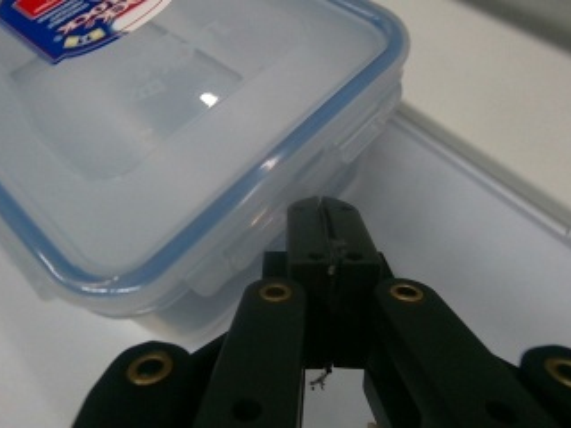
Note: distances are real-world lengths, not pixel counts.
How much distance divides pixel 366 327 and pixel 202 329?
74 millimetres

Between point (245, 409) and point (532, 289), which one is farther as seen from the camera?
point (532, 289)

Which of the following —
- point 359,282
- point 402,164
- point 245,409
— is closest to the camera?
point 245,409

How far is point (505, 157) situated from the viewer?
161mm

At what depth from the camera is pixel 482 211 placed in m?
0.16

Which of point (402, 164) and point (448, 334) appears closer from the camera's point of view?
point (448, 334)

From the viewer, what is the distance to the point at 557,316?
0.14 metres

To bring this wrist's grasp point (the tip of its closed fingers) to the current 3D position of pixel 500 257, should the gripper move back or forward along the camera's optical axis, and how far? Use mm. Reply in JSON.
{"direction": "forward", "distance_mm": 41}

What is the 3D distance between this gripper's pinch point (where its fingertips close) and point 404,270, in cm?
5.8

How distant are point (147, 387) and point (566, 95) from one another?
20.6cm

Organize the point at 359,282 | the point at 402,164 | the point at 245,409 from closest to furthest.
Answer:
the point at 245,409
the point at 359,282
the point at 402,164

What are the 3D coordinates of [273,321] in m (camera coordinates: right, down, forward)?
(-0.002, 0.018, 0.066)

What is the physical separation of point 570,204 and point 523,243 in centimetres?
2.2

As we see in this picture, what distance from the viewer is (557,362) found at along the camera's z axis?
5.9 centimetres

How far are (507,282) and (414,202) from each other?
1.84 inches

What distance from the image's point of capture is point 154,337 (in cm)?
13.6

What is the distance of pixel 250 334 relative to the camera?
0.206 feet

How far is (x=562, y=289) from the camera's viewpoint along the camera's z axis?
147mm

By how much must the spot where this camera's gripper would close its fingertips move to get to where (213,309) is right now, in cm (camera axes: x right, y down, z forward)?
(-3.3, 2.8, 2.7)

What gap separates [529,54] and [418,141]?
0.07 metres

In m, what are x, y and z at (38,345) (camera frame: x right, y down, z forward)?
(-0.093, 0.049, 0.143)

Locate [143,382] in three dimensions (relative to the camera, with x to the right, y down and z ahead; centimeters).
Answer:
(-2.0, 2.4, 5.5)

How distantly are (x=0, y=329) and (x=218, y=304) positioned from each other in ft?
0.28

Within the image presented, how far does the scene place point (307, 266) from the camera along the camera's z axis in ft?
0.26

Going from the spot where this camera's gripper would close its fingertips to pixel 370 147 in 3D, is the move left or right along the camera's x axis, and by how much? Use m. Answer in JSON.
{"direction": "right", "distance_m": 0.033}

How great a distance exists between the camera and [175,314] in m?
0.14

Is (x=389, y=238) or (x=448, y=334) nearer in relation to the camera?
(x=448, y=334)
